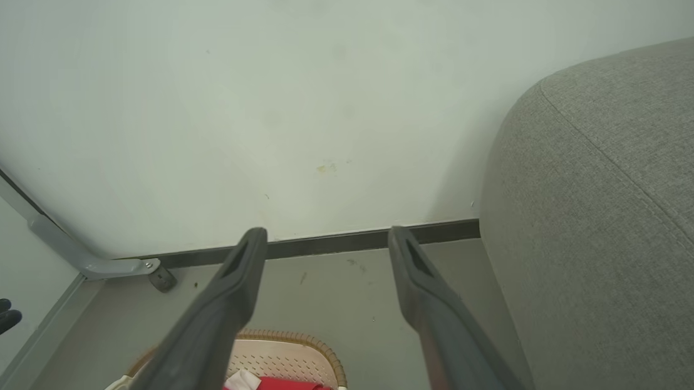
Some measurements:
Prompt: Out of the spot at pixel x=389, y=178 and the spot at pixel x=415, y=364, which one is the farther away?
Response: The more distant is the spot at pixel x=389, y=178.

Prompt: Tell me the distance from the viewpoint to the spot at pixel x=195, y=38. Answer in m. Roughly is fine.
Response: 0.42m.

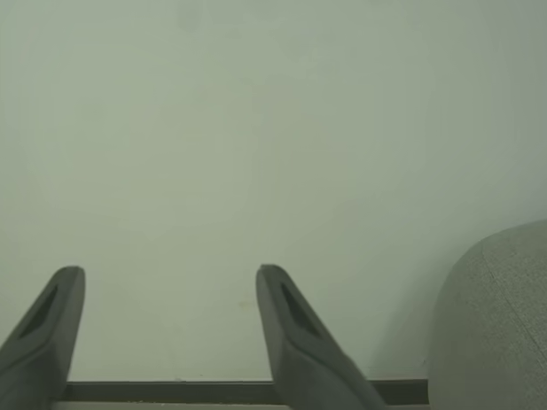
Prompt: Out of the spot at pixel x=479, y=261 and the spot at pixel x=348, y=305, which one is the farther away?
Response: The more distant is the spot at pixel x=348, y=305.

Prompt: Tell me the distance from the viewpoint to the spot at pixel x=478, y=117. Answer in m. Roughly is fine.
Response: 0.52m.

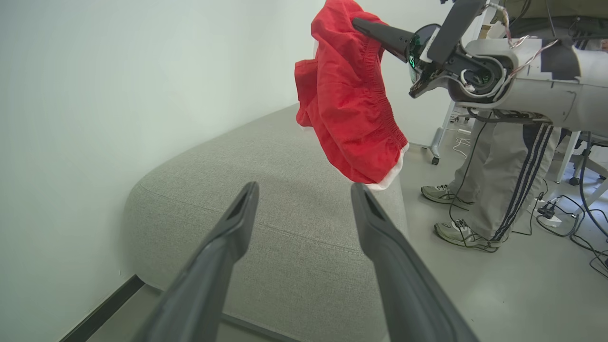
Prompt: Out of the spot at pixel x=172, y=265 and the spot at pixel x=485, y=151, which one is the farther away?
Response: The more distant is the spot at pixel x=485, y=151.

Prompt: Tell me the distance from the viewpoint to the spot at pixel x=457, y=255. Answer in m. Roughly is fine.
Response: 0.86m.

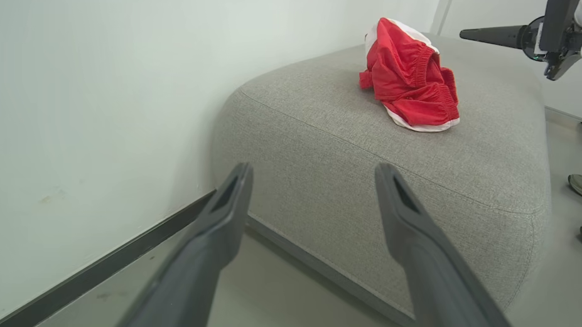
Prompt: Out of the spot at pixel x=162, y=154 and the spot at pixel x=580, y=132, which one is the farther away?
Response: The more distant is the spot at pixel x=580, y=132.

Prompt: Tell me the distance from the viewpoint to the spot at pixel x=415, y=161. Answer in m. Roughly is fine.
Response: 0.41m.

